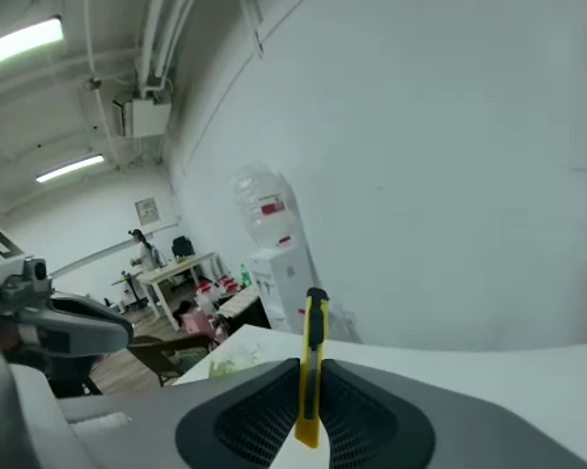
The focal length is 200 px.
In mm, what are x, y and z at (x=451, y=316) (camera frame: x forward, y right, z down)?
(610, 640, 316)

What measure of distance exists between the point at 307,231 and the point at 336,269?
11.10 inches

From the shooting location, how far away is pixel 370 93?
0.670 m

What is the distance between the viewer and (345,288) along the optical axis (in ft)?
3.456

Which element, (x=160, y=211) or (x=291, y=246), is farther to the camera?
(x=160, y=211)

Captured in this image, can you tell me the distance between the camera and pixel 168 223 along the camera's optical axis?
14.137 feet

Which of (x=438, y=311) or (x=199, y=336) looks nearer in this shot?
(x=438, y=311)

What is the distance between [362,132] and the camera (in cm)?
74.9

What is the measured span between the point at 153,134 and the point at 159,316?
9.228ft

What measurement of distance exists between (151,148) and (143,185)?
0.837 metres

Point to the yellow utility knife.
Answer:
[313, 362]

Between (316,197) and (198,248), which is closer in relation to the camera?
(316,197)

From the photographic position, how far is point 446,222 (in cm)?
58.0

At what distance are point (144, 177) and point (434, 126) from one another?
5172 mm

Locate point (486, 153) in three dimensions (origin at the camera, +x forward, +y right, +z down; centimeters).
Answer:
(43.0, 56.8, -27.2)

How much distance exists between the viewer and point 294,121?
1012 mm

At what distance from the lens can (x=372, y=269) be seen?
88.2 centimetres

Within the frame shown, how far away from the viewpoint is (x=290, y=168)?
114.0 centimetres
